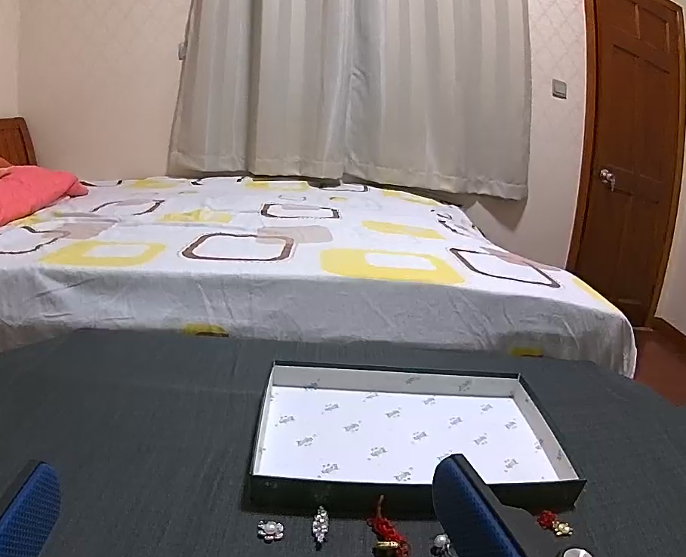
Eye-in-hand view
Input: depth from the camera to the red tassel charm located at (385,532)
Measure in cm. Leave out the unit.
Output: 33.8
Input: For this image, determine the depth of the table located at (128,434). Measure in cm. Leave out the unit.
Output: 42.9
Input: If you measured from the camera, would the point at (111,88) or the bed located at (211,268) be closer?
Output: bed located at (211,268)
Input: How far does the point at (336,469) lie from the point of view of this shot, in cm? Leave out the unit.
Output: 41.6
